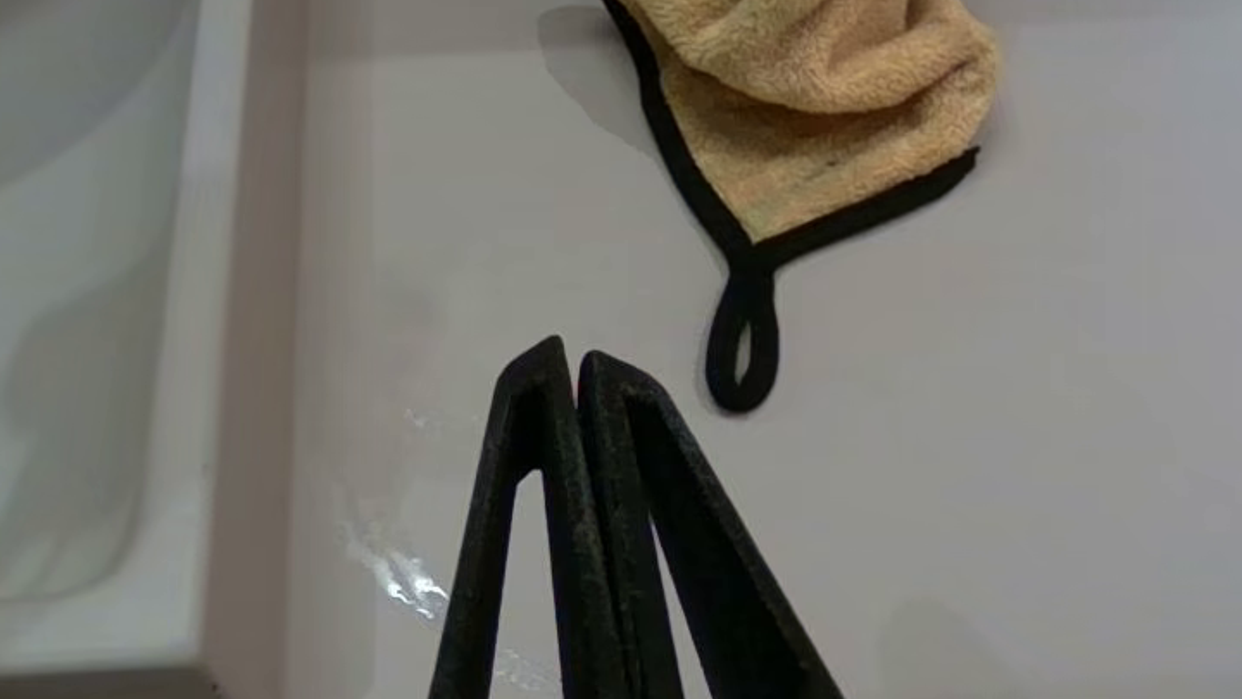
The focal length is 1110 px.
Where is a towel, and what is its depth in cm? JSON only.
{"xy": [809, 45], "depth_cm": 30.1}
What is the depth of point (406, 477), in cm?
29.1
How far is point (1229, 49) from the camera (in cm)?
36.4
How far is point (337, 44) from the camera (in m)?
0.379
